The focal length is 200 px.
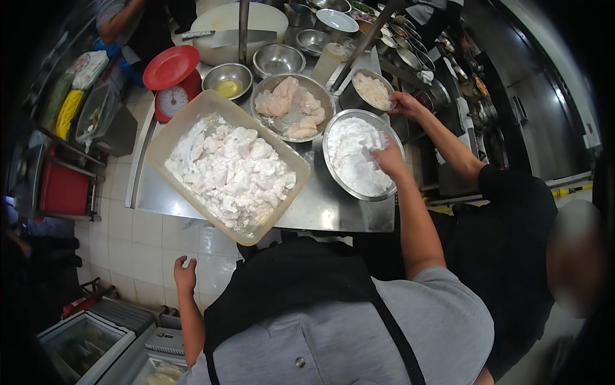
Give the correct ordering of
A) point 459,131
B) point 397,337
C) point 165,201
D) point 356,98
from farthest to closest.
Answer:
point 459,131, point 356,98, point 165,201, point 397,337

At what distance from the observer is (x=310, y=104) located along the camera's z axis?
1.682 feet

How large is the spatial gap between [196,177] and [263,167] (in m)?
0.18

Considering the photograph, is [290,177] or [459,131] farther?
[459,131]

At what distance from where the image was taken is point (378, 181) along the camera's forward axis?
1.757 ft

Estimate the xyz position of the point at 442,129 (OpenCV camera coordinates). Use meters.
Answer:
(0.412, -0.215, 0.471)

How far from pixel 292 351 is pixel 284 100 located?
0.55 m

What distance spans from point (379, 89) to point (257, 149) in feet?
1.49

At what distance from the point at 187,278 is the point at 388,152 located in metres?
0.60

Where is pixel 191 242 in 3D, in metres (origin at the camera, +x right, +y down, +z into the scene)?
(-0.799, 0.291, 1.159)

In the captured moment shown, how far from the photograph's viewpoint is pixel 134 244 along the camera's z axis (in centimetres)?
105.3

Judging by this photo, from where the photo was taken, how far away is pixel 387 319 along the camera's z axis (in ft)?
0.56

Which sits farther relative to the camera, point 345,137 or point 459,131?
point 459,131

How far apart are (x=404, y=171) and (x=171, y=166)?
592mm

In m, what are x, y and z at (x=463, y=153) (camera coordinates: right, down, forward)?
(0.453, -0.138, 0.430)

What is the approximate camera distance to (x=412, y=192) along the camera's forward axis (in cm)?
38.6

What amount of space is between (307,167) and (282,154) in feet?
0.29

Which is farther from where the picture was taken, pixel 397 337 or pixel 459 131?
pixel 459 131

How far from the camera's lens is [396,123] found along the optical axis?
4.576 ft

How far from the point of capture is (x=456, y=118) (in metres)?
1.07

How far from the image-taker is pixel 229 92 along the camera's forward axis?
0.51m

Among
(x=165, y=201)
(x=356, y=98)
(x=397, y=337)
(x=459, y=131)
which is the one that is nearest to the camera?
(x=397, y=337)

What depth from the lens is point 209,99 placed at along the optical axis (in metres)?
0.43
